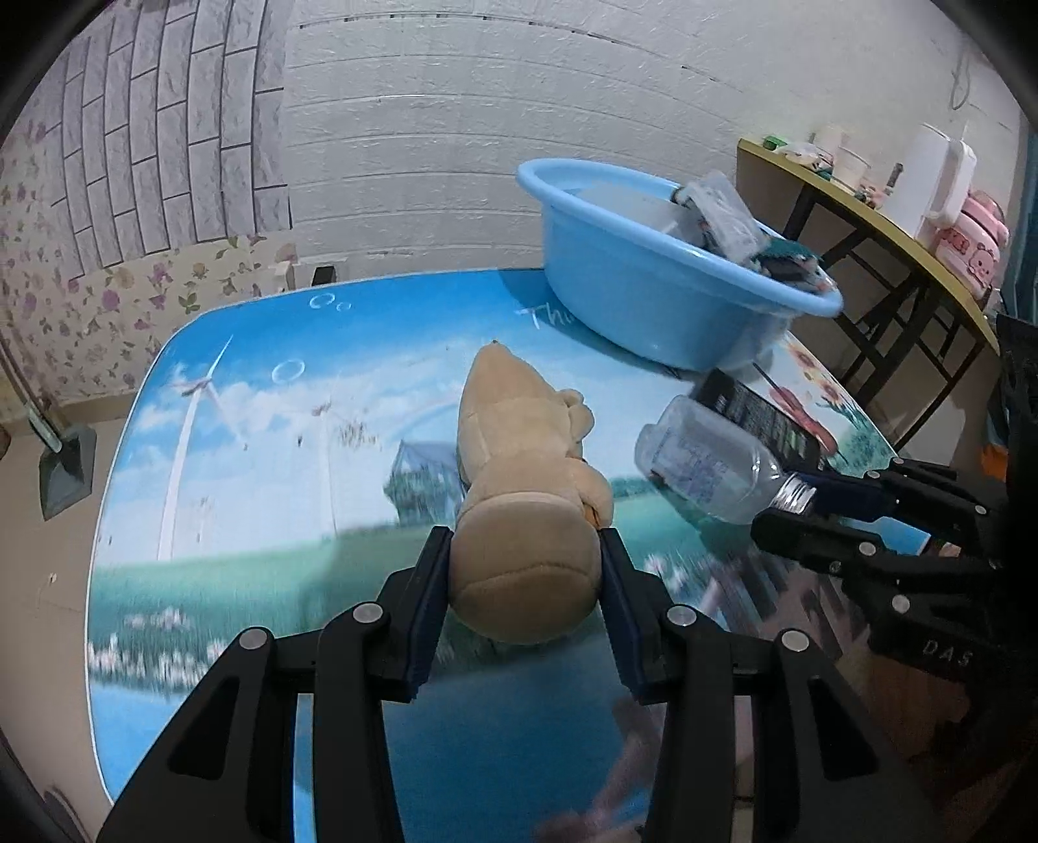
To grasp the tan plush toy, the gripper must open about 1.7 in.
In this image, the depth of the tan plush toy is roughly 3.8 in.
